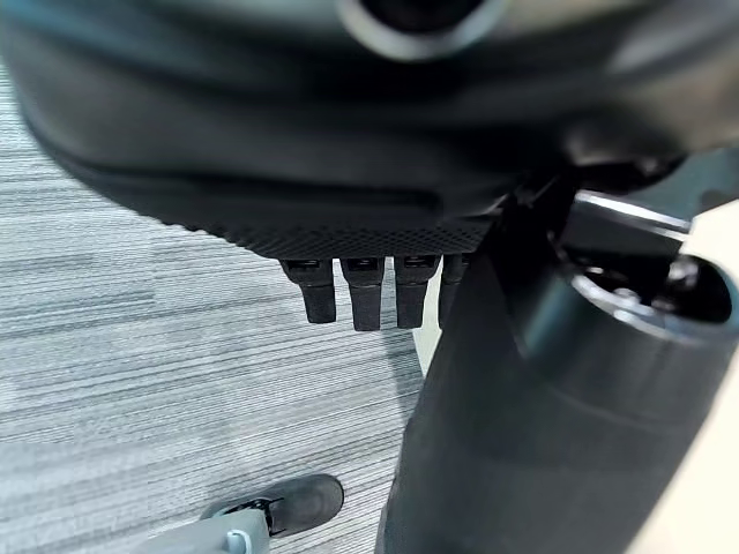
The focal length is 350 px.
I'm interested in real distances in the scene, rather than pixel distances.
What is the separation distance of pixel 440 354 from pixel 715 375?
46 millimetres

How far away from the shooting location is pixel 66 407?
48.2 cm

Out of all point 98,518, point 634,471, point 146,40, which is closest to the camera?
point 146,40

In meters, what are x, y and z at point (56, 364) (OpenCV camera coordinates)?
(-0.462, 0.103, 0.487)

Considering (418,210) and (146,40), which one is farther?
(418,210)

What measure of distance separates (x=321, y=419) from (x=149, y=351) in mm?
274

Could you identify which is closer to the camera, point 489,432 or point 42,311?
point 489,432

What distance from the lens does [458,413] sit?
0.071 meters

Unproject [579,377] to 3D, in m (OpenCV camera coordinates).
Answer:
(0.031, 0.014, 0.056)

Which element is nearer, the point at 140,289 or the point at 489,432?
the point at 489,432

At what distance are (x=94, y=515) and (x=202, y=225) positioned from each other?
0.628 metres

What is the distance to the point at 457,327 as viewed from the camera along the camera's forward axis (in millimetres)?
71

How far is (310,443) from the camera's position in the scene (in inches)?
21.59

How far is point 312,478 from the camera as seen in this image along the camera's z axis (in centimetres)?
52.8

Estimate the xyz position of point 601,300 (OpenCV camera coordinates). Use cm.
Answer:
(3.2, 0.2, 5.3)

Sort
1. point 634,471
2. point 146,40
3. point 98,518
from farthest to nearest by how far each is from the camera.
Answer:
point 98,518 → point 634,471 → point 146,40

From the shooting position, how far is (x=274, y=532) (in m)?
0.487

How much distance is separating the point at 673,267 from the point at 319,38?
0.066 metres

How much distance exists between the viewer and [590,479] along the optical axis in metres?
0.063

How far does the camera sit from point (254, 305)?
55.5 centimetres

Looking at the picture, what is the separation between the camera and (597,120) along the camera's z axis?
0.160 feet
